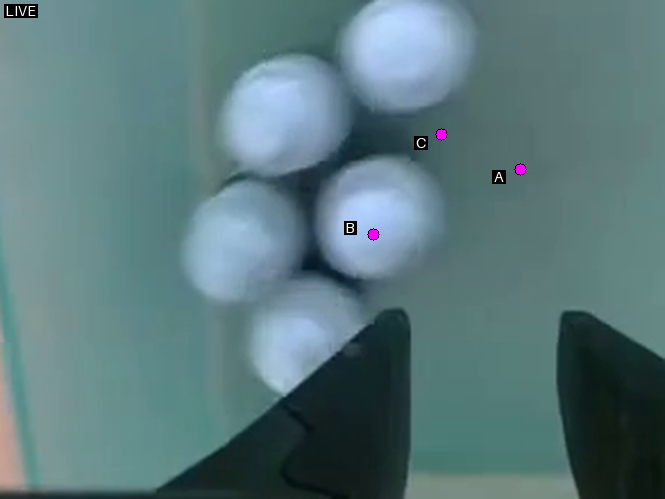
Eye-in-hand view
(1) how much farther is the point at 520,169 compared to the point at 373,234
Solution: 35 mm
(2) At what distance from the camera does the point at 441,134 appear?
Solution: 145 mm
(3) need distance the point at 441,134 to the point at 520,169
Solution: 17 mm
